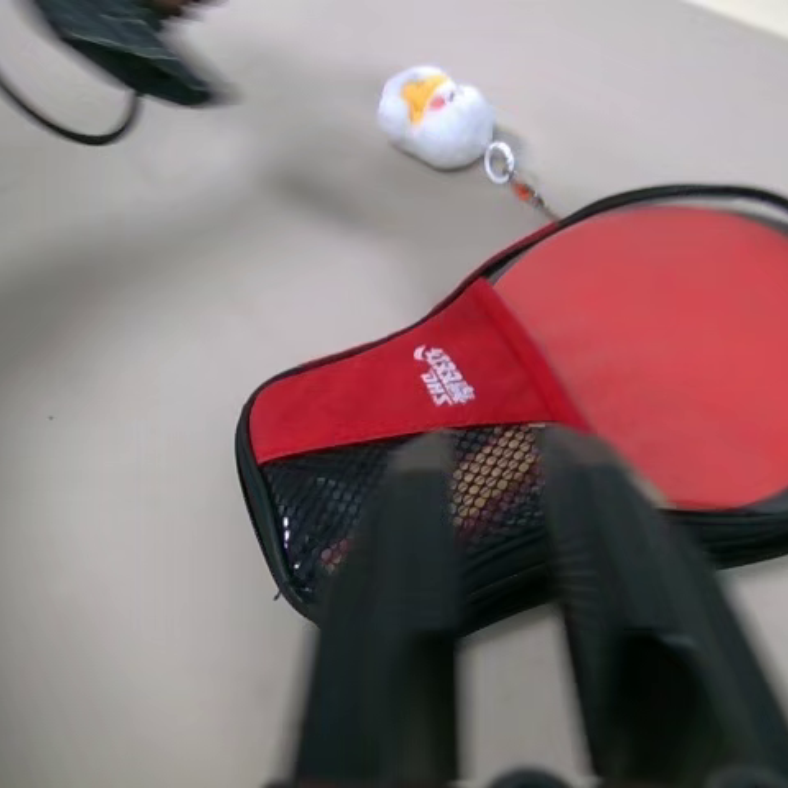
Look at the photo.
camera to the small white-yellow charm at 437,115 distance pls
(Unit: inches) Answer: 13 in.
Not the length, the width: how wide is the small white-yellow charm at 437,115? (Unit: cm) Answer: Looks like 5 cm.
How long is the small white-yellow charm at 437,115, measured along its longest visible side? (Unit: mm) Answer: About 65 mm, I think.
